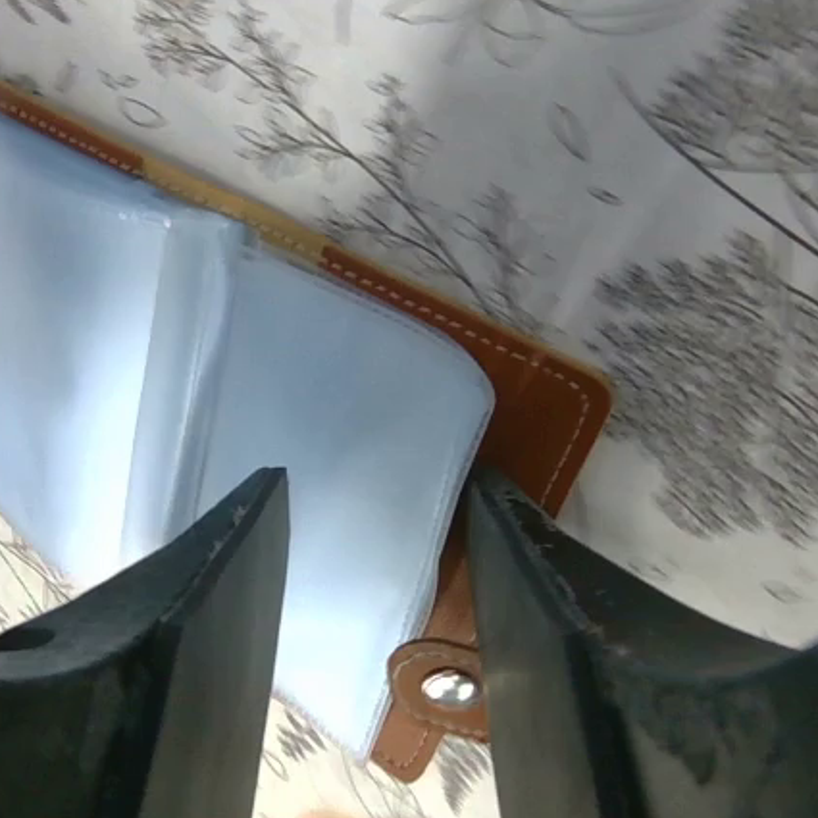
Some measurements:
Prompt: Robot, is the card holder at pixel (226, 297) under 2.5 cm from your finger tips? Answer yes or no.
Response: No.

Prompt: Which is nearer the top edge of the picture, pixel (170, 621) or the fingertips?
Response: The fingertips.

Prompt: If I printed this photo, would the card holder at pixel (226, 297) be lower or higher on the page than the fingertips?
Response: Higher.

